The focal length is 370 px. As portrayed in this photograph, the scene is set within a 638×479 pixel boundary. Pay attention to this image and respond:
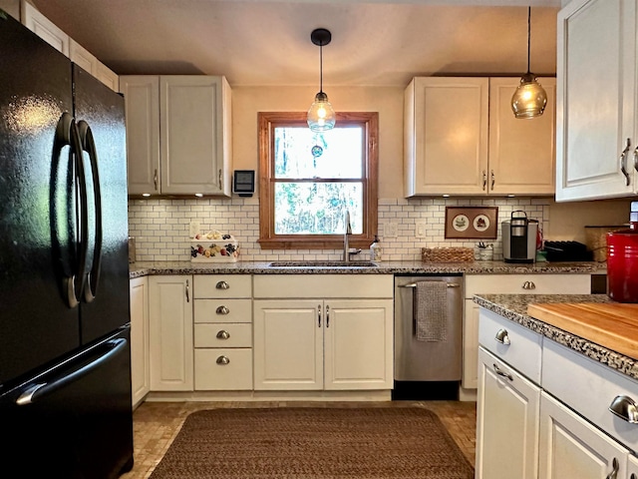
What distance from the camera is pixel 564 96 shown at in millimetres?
1384

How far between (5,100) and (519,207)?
10.5ft

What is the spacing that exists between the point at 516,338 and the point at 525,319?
4.0 inches

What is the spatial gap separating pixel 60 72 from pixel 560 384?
180 centimetres

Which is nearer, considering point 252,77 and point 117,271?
point 117,271

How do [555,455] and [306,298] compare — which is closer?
[555,455]

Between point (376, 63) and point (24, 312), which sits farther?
point (376, 63)

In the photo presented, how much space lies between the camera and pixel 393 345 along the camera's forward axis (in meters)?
2.51

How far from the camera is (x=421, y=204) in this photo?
3.08 m

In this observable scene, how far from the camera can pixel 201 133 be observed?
273 cm

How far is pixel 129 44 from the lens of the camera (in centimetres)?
251

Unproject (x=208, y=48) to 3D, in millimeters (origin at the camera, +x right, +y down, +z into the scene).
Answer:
(-750, -1300, 2549)

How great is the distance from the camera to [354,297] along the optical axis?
2.48m

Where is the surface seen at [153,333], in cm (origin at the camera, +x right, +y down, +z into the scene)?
(-110, 62, 247)

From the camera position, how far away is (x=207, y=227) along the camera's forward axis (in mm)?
3057

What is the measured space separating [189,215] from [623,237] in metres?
2.76

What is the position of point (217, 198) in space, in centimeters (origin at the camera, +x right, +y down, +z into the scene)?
(-82, -34, 304)

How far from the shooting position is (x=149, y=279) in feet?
8.09

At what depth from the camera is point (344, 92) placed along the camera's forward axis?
120 inches

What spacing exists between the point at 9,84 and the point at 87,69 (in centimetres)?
144

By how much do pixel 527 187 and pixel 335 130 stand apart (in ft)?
5.03

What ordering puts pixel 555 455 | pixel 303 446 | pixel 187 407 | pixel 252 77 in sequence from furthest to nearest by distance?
pixel 252 77, pixel 187 407, pixel 303 446, pixel 555 455

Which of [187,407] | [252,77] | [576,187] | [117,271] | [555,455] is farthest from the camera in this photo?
[252,77]
